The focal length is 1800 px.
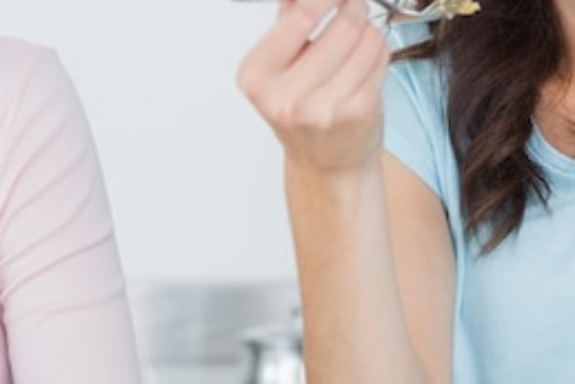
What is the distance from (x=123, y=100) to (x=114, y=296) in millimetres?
2189

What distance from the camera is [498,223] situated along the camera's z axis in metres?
1.79

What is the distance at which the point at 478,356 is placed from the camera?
1.82 meters

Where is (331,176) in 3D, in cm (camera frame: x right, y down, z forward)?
(4, -1, 148)

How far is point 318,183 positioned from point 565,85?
49 centimetres

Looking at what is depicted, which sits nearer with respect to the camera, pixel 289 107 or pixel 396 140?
pixel 289 107

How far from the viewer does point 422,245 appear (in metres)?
1.77

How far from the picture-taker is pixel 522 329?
178 centimetres

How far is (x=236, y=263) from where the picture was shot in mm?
3925

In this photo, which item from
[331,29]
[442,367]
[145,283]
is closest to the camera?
[331,29]

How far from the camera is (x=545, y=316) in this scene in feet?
5.82

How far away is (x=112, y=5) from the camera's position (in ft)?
12.7

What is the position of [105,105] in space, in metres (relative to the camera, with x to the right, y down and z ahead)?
(-0.39, -0.19, 3.88)

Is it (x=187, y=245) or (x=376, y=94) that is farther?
(x=187, y=245)

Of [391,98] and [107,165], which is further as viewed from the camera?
[107,165]

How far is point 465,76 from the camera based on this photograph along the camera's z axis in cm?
186

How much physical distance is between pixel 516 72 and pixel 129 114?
6.93ft

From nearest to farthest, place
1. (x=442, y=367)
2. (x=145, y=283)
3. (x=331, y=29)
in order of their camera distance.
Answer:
(x=331, y=29) → (x=442, y=367) → (x=145, y=283)

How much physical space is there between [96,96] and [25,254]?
2186 millimetres

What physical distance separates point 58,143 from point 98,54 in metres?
2.12

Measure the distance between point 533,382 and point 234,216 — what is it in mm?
2165

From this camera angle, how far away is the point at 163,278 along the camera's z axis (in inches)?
153

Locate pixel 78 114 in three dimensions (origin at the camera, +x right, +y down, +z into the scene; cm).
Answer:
(-21, -8, 184)
